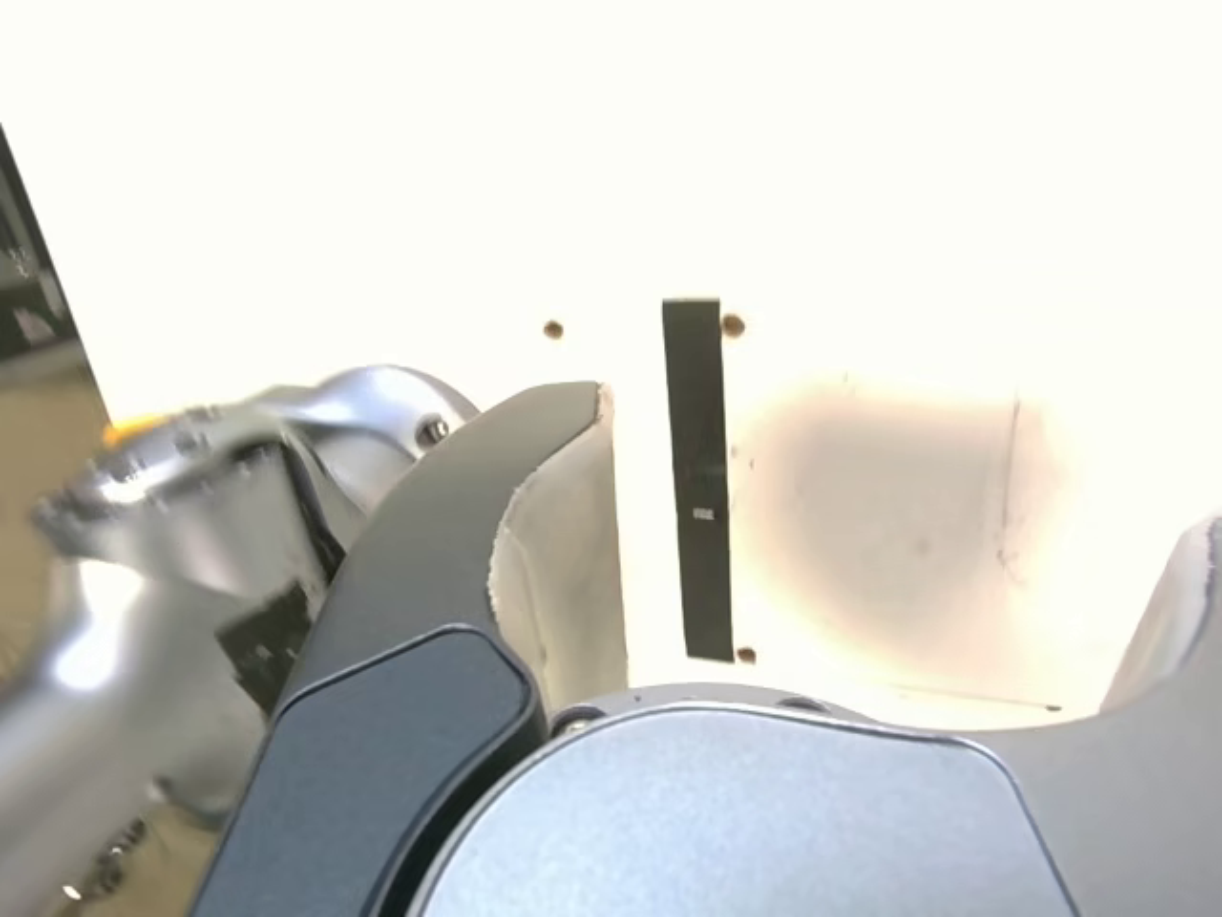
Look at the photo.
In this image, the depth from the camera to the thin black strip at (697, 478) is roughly 28 centimeters.
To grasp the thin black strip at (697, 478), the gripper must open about 2 centimeters.
